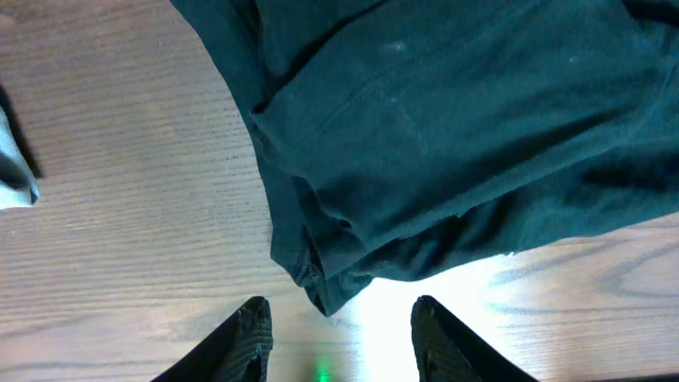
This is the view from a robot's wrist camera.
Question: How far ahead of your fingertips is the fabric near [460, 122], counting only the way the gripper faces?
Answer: 8.8 cm

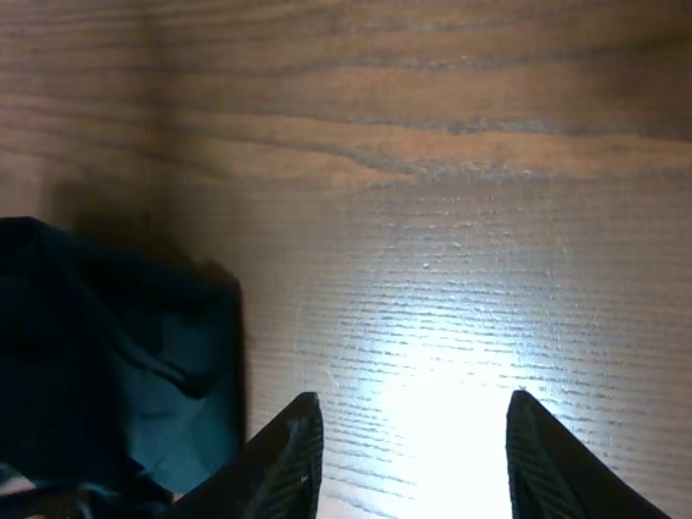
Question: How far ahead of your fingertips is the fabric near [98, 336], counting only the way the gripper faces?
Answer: 11.9 cm

